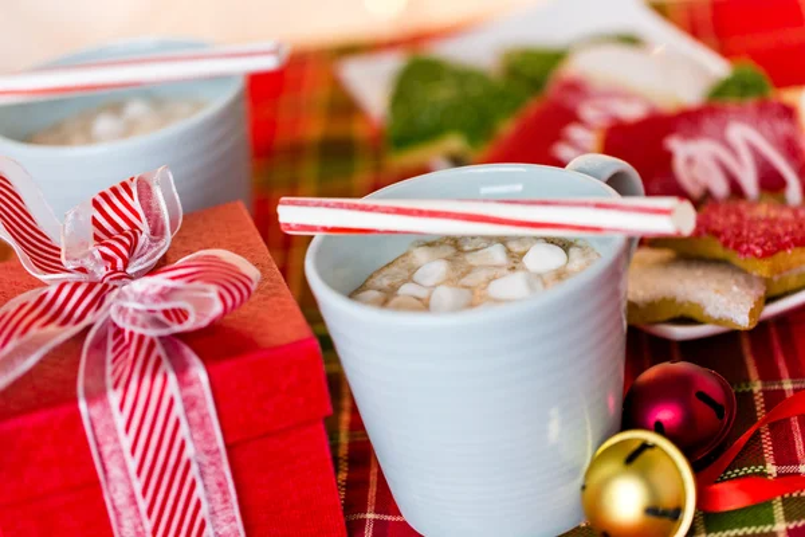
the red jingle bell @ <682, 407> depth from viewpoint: 45.7 centimeters
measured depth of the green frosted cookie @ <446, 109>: 70.3 centimeters
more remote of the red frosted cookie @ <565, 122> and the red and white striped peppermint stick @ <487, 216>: the red frosted cookie
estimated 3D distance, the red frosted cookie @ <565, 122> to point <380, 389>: 24.6 centimeters
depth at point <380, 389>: 43.0 centimeters
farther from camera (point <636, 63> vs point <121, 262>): point <636, 63>
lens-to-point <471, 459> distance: 43.0 centimeters
